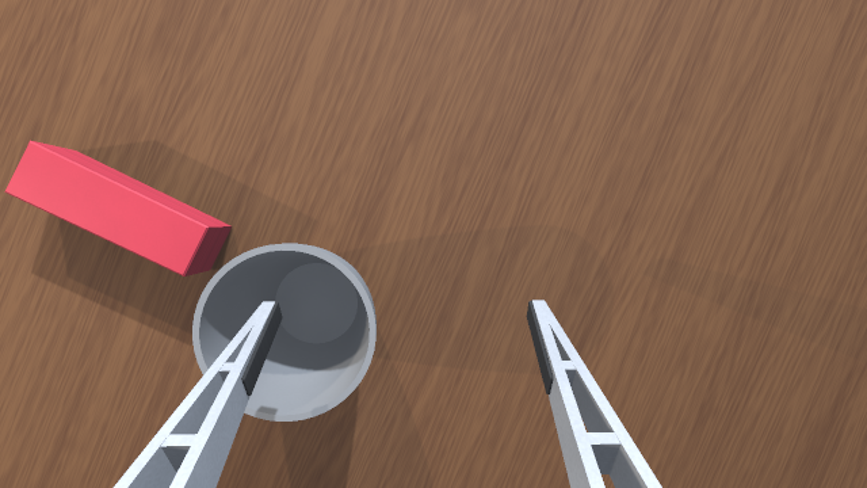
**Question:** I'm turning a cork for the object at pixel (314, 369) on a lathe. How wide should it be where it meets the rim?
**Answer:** 66 mm

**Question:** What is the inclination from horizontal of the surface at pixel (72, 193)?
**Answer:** 0°

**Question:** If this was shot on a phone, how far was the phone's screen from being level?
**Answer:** 5°

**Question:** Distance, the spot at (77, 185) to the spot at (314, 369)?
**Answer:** 138 mm

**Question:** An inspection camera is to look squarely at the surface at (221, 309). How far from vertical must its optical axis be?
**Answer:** 84°

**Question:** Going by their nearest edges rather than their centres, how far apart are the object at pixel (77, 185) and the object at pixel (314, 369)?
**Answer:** 27 mm

